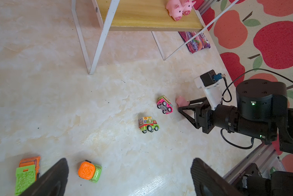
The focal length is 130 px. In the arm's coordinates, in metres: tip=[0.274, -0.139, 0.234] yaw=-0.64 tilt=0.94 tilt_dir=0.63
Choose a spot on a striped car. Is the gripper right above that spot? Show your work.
Striped car: at (147, 124)
Where the gripper would land: (91, 156)
Offset right in the picture: about 0.132 m
Offset up in the picture: about 0.069 m
Picture right, in the arm's axes = (cos(yaw), sin(yaw)) = (cos(-0.64), sin(-0.64)) = (0.802, -0.597)
Picture up, in the arm's axes = (-sin(yaw), cos(yaw)) = (0.597, 0.802)
Move = offset right * picture right + offset up * picture up = 0.132 * (0.802, -0.597) + 0.069 * (0.597, 0.802) = (0.147, -0.023) m
Target = tip + move = (0.274, -0.139) + (0.147, -0.023) = (0.421, -0.162) m
Length of the move = sqrt(0.147^2 + (-0.023)^2) = 0.149 m
Lined up (within 0.02 m)? 0.149 >= 0.02, so no
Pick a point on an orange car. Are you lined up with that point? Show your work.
Orange car: at (89, 171)
Where the gripper would land: (91, 156)
Offset right in the picture: about -0.005 m
Offset up in the picture: about -0.024 m
Picture right, in the arm's axes = (cos(yaw), sin(yaw)) = (cos(-0.64), sin(-0.64)) = (0.802, -0.597)
Picture up, in the arm's axes = (-sin(yaw), cos(yaw)) = (0.597, 0.802)
Move = offset right * picture right + offset up * picture up = -0.005 * (0.802, -0.597) + (-0.024) * (0.597, 0.802) = (-0.018, -0.016) m
Target = tip + move = (0.274, -0.139) + (-0.018, -0.016) = (0.256, -0.155) m
Length of the move = sqrt((-0.018)^2 + (-0.016)^2) = 0.024 m
Lined up (within 0.02 m)? 0.024 >= 0.02, so no
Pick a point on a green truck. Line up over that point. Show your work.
Green truck: at (27, 172)
Where the gripper would land: (91, 156)
Offset right in the picture: about -0.104 m
Offset up in the picture: about -0.020 m
Picture right, in the arm's axes = (cos(yaw), sin(yaw)) = (cos(-0.64), sin(-0.64)) = (0.802, -0.597)
Picture up, in the arm's axes = (-sin(yaw), cos(yaw)) = (0.597, 0.802)
Move = offset right * picture right + offset up * picture up = -0.104 * (0.802, -0.597) + (-0.020) * (0.597, 0.802) = (-0.095, 0.046) m
Target = tip + move = (0.274, -0.139) + (-0.095, 0.046) = (0.179, -0.093) m
Length of the move = sqrt((-0.095)^2 + 0.046^2) = 0.106 m
Lined up before the move (within 0.02 m)? 0.106 >= 0.02, so no
